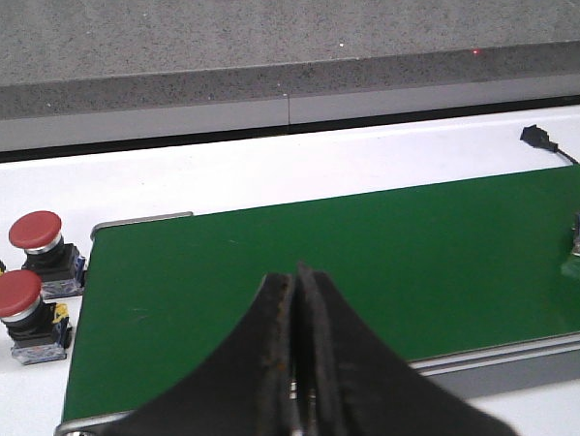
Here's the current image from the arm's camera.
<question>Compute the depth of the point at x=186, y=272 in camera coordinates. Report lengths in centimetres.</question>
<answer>34.6 centimetres.</answer>
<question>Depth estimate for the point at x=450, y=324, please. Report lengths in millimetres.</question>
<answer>312 millimetres.</answer>
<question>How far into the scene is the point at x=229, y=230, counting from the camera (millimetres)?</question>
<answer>372 millimetres.</answer>
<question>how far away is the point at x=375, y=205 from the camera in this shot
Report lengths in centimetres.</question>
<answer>38.7 centimetres.</answer>
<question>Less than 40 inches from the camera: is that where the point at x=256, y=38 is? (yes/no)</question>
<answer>Yes.</answer>
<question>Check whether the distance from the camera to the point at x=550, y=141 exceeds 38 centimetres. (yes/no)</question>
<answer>Yes.</answer>
